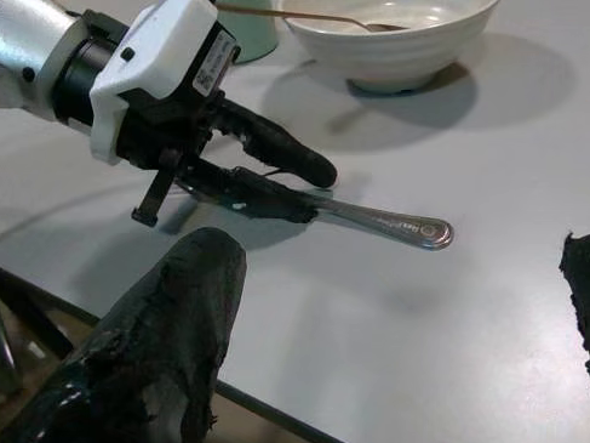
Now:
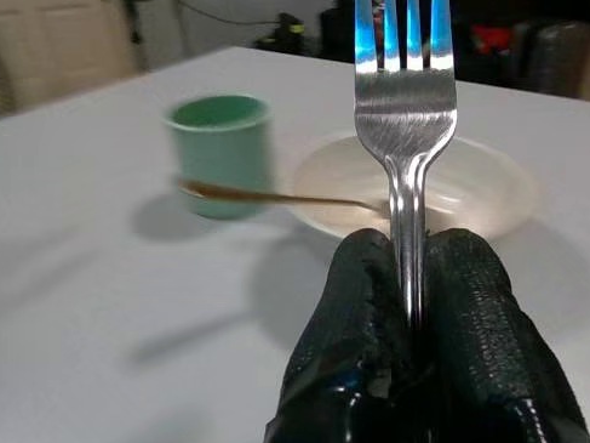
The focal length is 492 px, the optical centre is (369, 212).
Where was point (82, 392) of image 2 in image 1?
[139, 184]
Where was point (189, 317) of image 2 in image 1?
hidden
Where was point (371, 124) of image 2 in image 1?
moved
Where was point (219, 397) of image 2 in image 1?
hidden
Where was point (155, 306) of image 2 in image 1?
hidden
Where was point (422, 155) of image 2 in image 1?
moved
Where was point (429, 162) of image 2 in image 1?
moved
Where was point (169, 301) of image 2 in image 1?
hidden
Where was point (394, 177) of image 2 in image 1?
moved
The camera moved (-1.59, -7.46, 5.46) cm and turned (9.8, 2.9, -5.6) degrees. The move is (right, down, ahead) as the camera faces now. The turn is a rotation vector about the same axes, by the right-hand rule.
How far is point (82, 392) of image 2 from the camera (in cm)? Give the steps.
Same point in image 1: (139, 184)
Lens distortion: small
Without the rotation = (139, 184) rotated by (-9.8, -2.9, 5.6) degrees = (107, 244)
Shift in y = 244 - 392 = -148 px
Pixels from centre = 244 - 212 = 32 px
Depth = (focal length × move down - pixels from centre × move ahead) / shift = (492 × (-7.46) - 32 × 5.46) / (-148) = (-3670.32 - 174.72) / (-148) = -3845.04 / (-148) = 26.0 cm
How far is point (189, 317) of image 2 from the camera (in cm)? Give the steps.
Same point in image 1: hidden, so can't triangulate
Depth ≈ 30.7 cm
